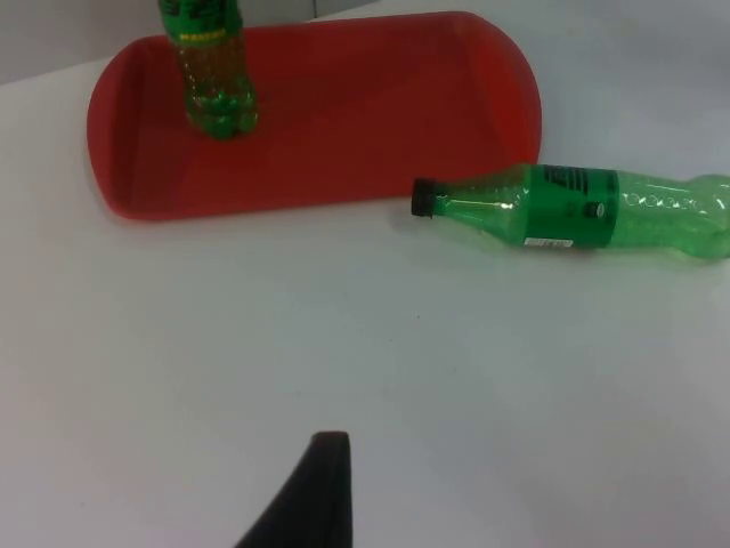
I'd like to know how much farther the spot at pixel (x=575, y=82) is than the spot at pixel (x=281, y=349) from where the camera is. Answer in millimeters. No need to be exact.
194 millimetres.
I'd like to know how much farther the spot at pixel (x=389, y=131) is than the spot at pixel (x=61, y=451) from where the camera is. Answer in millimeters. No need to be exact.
189 millimetres.
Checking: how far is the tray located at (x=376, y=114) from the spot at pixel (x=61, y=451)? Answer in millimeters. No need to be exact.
379 millimetres.
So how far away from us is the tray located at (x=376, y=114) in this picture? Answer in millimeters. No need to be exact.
631 millimetres.
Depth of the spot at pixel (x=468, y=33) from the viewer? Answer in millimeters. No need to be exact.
693 millimetres.
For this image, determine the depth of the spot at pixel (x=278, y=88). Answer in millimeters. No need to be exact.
658 millimetres.
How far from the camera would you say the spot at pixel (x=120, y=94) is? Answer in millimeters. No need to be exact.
609 millimetres.
